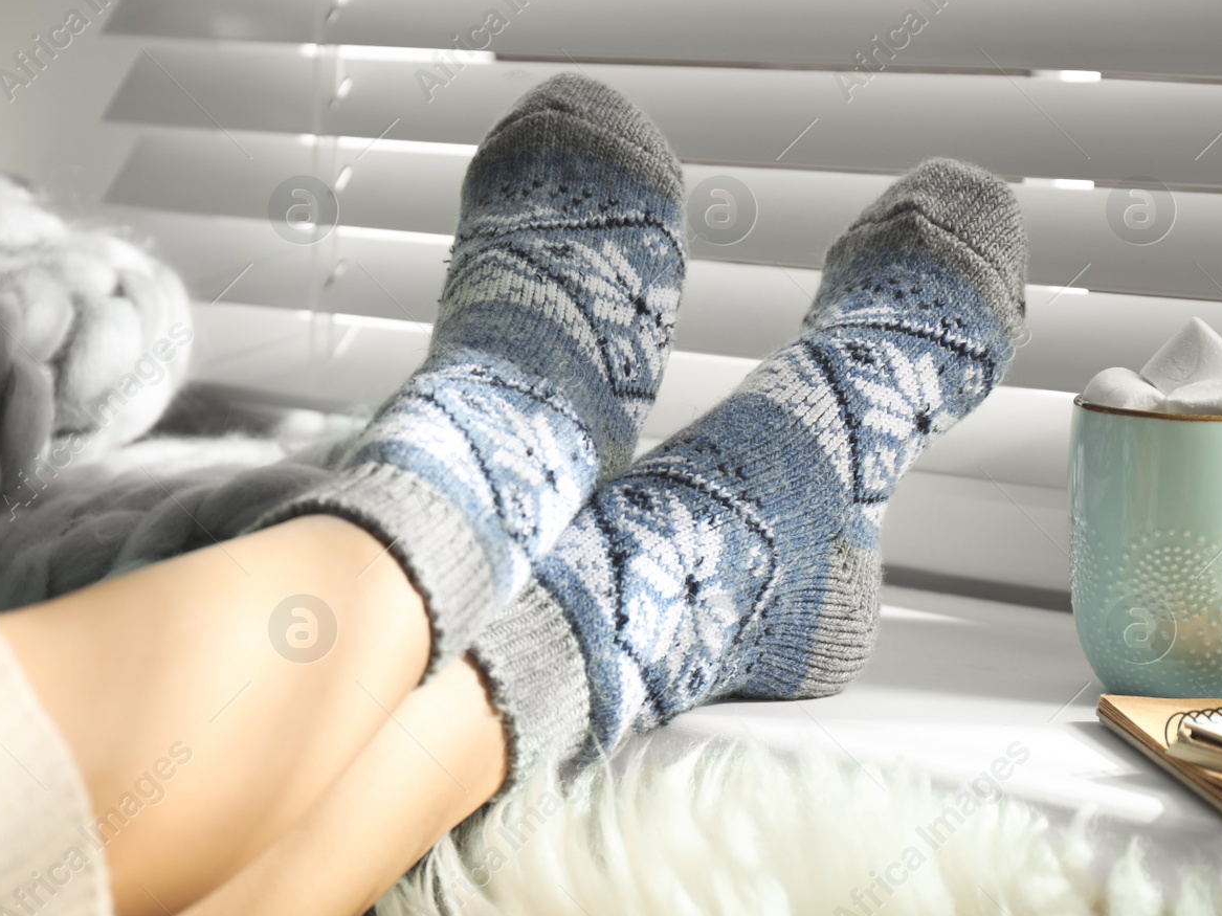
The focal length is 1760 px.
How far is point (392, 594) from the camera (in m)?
0.54
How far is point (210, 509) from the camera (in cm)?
64.0
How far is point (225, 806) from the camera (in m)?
0.49
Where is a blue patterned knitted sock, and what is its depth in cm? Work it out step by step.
Position in the image: (770, 492)
Edge pixels: (518, 774), (1016, 205)
Size in pixels = sqrt((1016 - 518)^2 + (774 - 205)^2) = 756 px
Real size: about 32.0 cm
Distance = focal length * real size / size in pixels = 1760 * 32.0 / 756 = 74.5 cm
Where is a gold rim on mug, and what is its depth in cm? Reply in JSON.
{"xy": [1199, 417], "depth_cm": 63.9}
